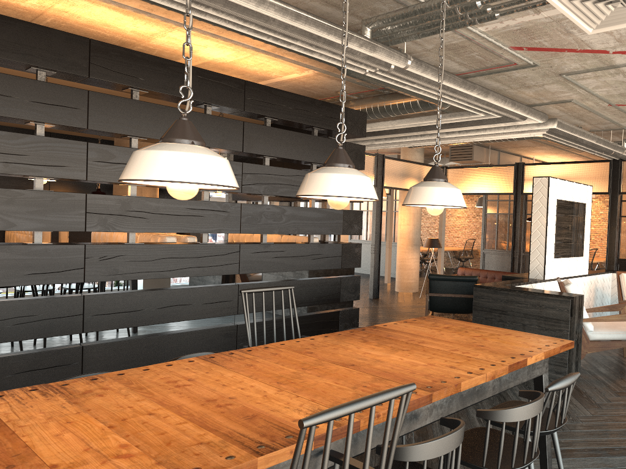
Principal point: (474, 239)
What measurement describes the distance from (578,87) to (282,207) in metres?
3.50

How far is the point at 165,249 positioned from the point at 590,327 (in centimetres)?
409

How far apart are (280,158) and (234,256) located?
1102mm

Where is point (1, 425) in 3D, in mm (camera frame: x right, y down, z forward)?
(-1441, 569, 1552)

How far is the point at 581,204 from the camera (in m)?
7.12

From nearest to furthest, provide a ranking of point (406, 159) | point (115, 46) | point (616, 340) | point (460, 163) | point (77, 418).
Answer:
point (77, 418)
point (115, 46)
point (616, 340)
point (406, 159)
point (460, 163)

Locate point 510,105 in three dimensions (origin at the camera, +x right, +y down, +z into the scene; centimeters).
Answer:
(37, -140, 528)

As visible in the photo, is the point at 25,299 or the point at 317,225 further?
the point at 317,225

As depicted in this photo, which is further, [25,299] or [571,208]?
[571,208]

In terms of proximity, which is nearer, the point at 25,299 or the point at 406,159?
the point at 25,299

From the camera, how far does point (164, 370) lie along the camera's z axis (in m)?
2.16

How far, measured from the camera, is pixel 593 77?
5429 millimetres

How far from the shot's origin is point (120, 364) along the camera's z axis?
407 cm

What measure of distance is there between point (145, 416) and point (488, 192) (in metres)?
9.09

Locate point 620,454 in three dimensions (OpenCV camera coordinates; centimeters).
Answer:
(96, 141, 333)

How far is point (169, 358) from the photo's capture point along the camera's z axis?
14.3 ft

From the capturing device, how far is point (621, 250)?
9.93m

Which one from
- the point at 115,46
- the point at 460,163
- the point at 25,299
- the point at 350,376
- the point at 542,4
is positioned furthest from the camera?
the point at 460,163

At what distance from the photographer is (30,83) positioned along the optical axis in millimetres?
3540

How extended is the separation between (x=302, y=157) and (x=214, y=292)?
1610 mm

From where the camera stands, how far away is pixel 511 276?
261 inches

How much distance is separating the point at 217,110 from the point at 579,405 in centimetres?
427

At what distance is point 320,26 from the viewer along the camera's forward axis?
3361mm
